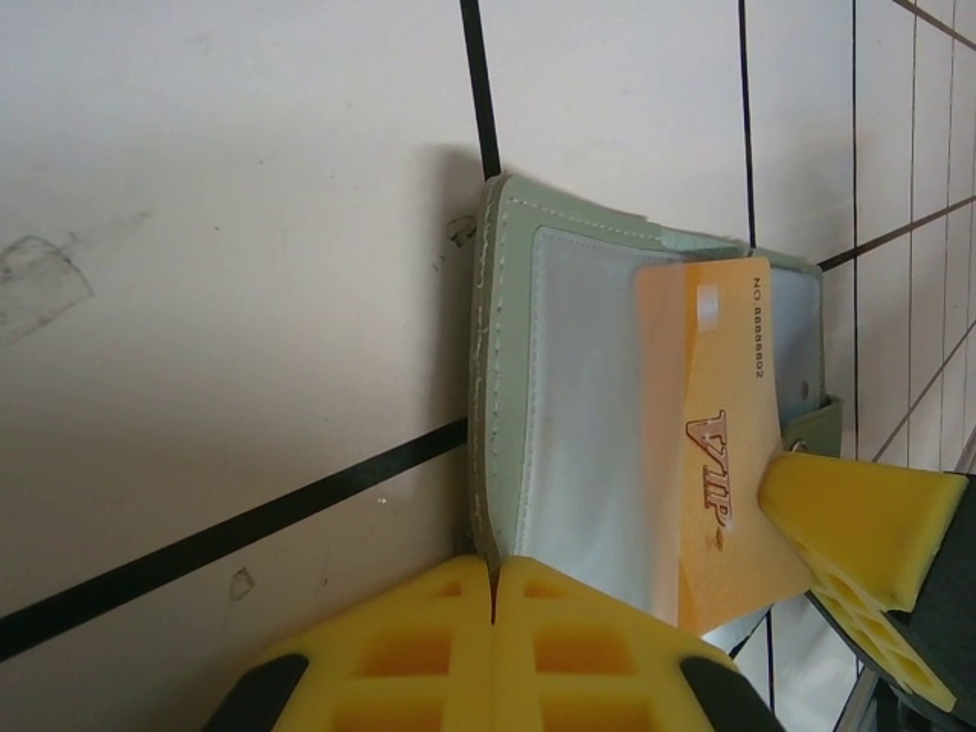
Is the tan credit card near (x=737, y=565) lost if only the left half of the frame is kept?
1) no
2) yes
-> 2
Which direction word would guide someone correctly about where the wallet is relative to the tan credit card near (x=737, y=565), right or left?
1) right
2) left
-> 2
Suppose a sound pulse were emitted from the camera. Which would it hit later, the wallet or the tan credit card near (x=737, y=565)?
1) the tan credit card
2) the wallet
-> 1
